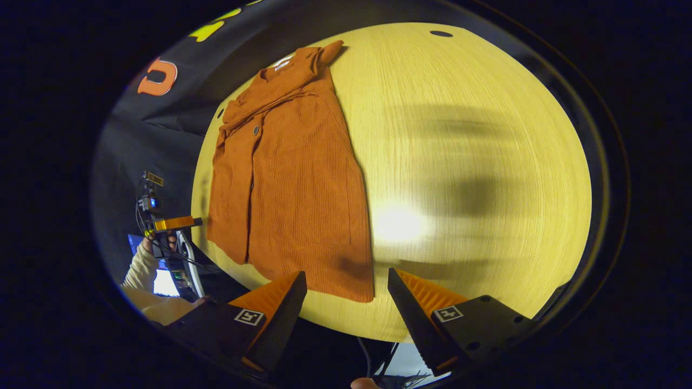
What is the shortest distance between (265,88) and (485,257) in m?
0.55

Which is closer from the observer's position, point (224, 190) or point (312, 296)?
point (312, 296)

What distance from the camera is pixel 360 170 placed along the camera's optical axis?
186 mm

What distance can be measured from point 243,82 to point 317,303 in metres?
0.88

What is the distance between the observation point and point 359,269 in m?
0.17

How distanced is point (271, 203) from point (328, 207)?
0.10m

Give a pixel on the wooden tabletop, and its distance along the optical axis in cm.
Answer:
[464,162], 13.7 cm

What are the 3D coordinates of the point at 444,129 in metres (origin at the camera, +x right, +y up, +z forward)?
(0.103, 0.082, 0.148)

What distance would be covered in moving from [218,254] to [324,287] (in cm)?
37.5

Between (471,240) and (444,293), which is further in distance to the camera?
(471,240)

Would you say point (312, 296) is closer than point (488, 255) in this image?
No

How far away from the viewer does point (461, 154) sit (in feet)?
0.46

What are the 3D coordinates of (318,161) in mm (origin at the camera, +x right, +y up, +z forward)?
(-36, 54, 212)

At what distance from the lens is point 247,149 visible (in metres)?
0.29

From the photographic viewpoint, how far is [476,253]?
12.4 cm

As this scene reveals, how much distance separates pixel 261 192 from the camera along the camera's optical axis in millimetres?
255

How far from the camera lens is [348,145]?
196 mm

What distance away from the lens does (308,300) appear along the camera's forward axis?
207 millimetres
